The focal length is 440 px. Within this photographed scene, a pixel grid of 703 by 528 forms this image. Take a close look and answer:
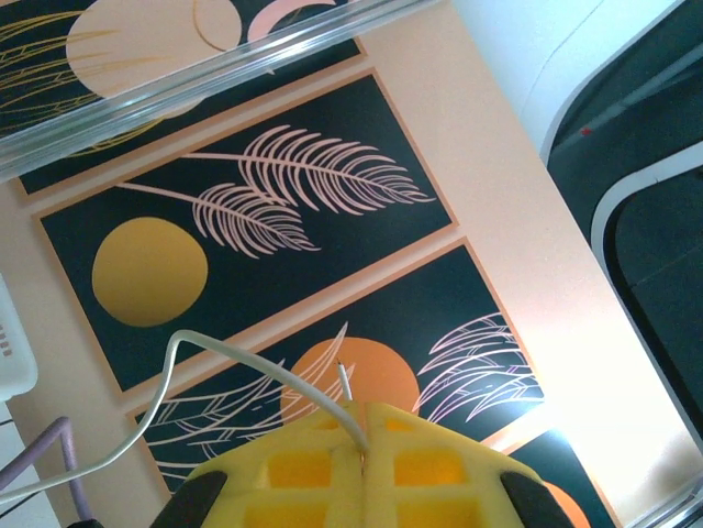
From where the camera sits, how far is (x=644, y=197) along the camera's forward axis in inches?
90.57

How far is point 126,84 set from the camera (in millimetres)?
678

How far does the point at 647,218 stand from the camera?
232.0 centimetres

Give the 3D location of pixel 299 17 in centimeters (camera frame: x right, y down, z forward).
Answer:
(-8.5, -42.1, 72.9)

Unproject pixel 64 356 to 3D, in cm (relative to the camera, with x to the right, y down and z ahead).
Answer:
(-43.6, 13.8, 65.9)

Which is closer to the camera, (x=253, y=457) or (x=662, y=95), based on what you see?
(x=253, y=457)

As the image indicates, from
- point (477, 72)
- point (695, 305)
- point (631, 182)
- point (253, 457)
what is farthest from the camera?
point (695, 305)

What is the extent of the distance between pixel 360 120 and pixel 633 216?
214.6cm

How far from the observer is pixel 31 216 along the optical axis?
2.248 feet

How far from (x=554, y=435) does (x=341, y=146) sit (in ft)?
2.026

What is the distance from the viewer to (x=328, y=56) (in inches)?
30.55

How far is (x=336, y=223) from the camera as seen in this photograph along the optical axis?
74.3 cm

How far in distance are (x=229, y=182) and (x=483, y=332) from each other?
0.504m

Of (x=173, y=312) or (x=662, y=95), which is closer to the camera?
(x=173, y=312)

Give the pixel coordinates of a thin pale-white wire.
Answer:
(221, 350)

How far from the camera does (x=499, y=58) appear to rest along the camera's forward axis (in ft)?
7.179

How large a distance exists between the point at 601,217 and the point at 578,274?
163.0 cm

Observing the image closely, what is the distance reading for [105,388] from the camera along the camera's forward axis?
66.7cm
